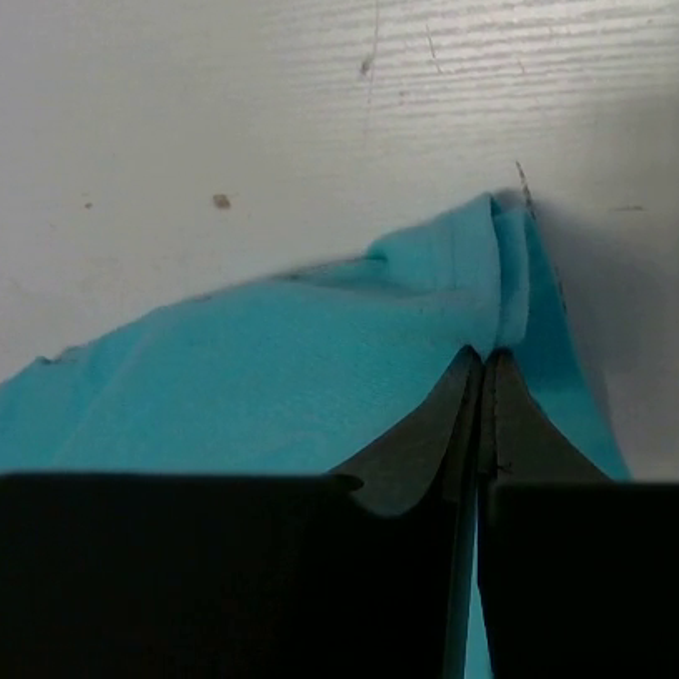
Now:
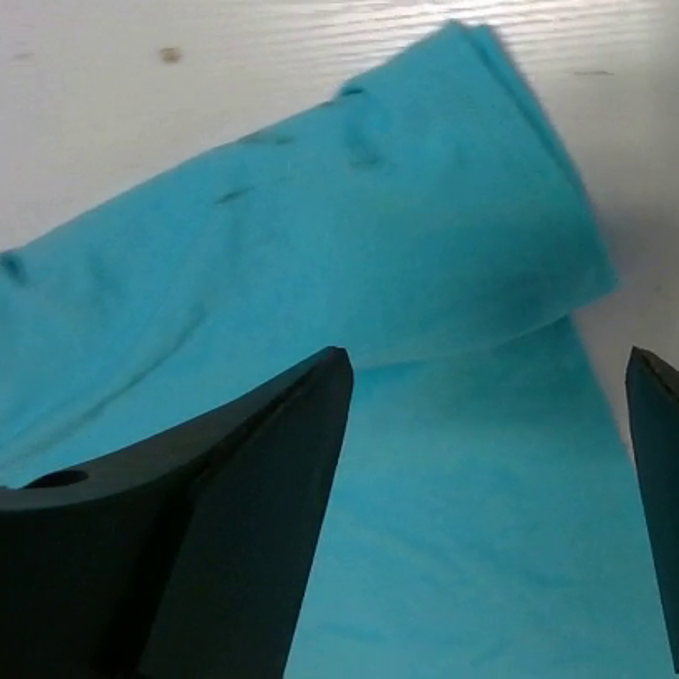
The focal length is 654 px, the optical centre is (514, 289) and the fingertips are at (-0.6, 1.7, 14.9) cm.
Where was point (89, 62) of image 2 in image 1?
[147, 209]
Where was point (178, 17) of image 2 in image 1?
[230, 167]
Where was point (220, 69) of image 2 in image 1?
[268, 212]
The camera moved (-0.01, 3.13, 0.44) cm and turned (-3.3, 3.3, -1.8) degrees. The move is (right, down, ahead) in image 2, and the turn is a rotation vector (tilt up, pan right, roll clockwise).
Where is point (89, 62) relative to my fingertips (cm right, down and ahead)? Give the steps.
Same point in image 1: (147, 209)
Lens distortion: small
Corrected for the turn = (147, 209) rotated by (3.3, -3.3, 1.8) degrees = (95, 154)
Shift in y = 154 - 62 = 92 px
Pixels from centre = 154 - 289 = -135 px
Depth = (focal length * move down - pixels from centre * move ahead) / shift = (654 * 3.13 - (-135) * 0.44) / 92 = (2047.02 - (-59.4)) / 92 = 2106.42 / 92 = 22.9 cm
Right of the camera ~ -15.1 cm
Down from the camera ~ -8.1 cm
Offset = (right, down, depth) - fingertips = (-15.1, -8.1, 22.9) - (-0.6, 1.7, 14.9) = (-14.5, -9.8, 8.0) cm
If I closed now, would that point be between the fingertips? no
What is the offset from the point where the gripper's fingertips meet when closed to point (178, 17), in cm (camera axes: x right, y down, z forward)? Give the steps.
Same point in image 1: (230, 167)
Lens distortion: small
Corrected for the turn = (230, 167) rotated by (3.3, -3.3, 1.8) degrees = (185, 114)
Shift in y = 114 - 17 = 97 px
Pixels from centre = 114 - 289 = -175 px
Depth = (focal length * move down - pixels from centre * move ahead) / shift = (654 * 3.13 - (-175) * 0.44) / 97 = (2047.02 - (-77)) / 97 = 2124.02 / 97 = 21.9 cm
Right of the camera ~ -11.4 cm
Down from the camera ~ -9.3 cm
Offset = (right, down, depth) - fingertips = (-11.4, -9.3, 21.9) - (-0.6, 1.7, 14.9) = (-10.8, -11.0, 7.0) cm
If I closed now, would that point be between the fingertips? no
